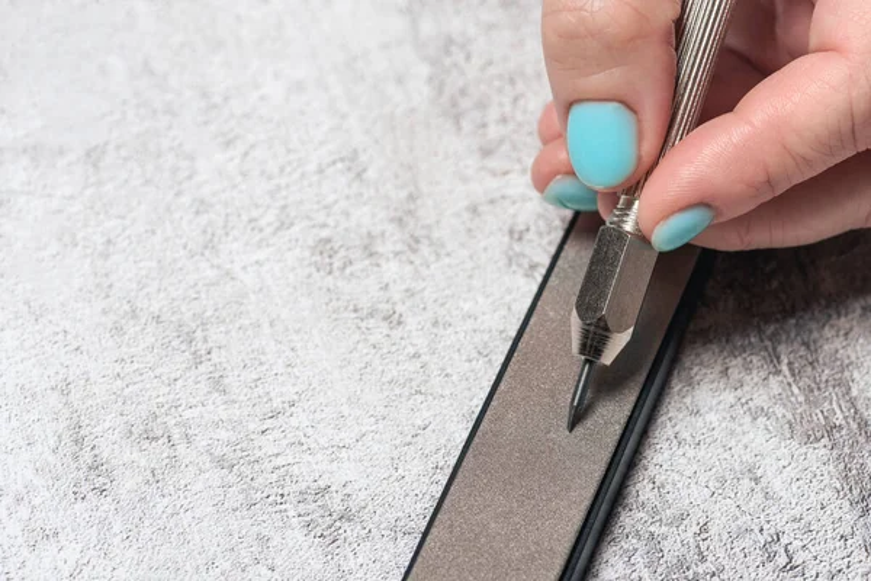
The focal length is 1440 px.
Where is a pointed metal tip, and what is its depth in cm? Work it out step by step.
Position in the image: (579, 392)
Opposite edges: (569, 432), (588, 359)
Apparent size = √((588 - 569)² + (432 - 359)²) = 75 px
Physical size ≈ 1.2 cm
Distance = focal length · physical size / apparent size = 1440 · 1.2 / 75 = 23.0 cm
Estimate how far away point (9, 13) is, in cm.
28.6
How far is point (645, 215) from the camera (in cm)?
22.2
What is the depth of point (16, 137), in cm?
26.8
